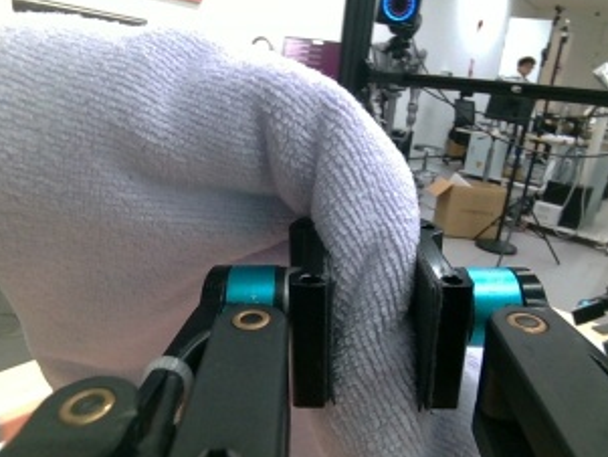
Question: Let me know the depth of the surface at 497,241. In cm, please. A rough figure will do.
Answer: 290 centimetres

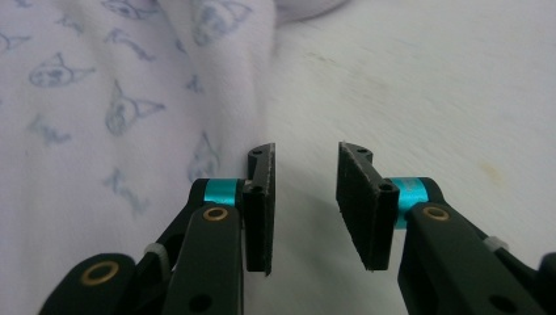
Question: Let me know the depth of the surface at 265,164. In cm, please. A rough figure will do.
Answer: 8 centimetres

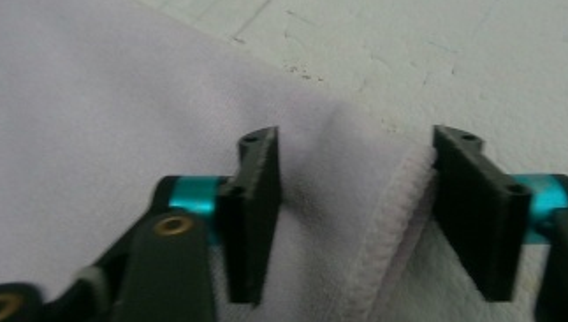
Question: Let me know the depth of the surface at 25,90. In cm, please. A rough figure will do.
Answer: 15 centimetres

